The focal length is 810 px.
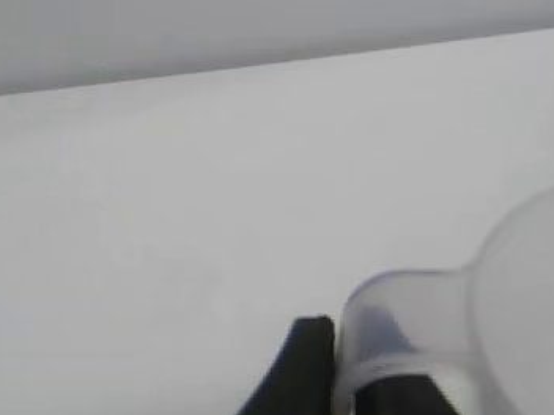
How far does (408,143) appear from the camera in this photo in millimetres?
322

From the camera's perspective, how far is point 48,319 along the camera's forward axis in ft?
0.89

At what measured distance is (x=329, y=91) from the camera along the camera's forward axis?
36.5cm

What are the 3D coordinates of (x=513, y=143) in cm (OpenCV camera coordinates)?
(9.3, -2.5, 31.2)

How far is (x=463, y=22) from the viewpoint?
1.252ft

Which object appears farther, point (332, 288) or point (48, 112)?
point (48, 112)

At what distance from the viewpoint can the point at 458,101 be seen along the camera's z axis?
1.126ft

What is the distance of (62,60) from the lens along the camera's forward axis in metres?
0.40

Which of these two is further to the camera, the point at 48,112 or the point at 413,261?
the point at 48,112

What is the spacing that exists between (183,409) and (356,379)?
141 millimetres

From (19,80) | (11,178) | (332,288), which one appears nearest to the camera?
(332,288)

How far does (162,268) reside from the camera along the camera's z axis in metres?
0.28

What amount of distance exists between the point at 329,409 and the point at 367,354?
0.038 feet

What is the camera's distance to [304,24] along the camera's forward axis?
383 mm

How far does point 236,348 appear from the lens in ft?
0.81

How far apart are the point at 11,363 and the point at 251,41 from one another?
195 millimetres

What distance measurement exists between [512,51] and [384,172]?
109 mm

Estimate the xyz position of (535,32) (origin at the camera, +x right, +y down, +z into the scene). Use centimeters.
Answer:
(12.5, -8.5, 38.3)

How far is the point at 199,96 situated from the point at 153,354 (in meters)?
0.16

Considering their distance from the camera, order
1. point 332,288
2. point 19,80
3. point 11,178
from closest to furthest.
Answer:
1. point 332,288
2. point 11,178
3. point 19,80

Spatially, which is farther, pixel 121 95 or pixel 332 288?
pixel 121 95

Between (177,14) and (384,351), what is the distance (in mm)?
302

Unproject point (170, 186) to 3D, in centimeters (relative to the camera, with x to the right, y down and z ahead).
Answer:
(-4.1, -0.8, 32.3)
